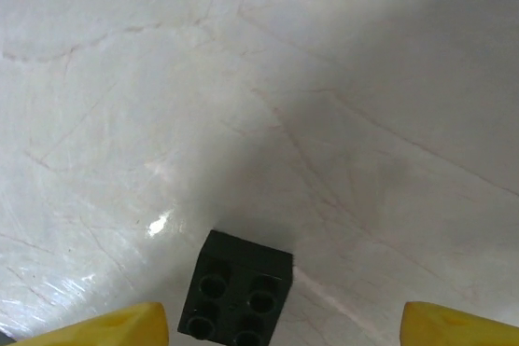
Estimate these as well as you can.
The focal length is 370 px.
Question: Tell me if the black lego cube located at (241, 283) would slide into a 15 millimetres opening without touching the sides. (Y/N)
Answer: N

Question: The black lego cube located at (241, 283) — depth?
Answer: 119 millimetres

